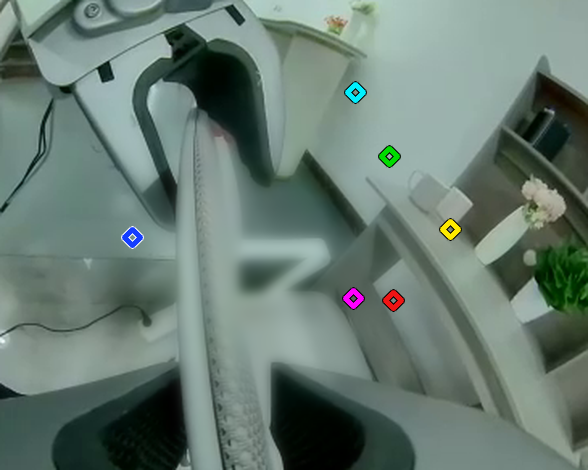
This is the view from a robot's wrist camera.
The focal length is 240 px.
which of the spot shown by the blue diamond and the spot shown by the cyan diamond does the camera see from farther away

spot shown by the cyan diamond

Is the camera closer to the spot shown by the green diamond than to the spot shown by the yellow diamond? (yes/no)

no

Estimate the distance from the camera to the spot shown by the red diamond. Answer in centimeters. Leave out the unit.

97.9

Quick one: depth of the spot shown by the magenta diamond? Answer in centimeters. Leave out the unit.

93.1

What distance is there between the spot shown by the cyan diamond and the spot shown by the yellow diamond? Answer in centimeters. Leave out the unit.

95.4

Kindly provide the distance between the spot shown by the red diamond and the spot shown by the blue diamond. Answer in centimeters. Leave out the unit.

101.1

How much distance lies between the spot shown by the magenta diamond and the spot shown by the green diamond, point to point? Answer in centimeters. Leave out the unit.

67.0

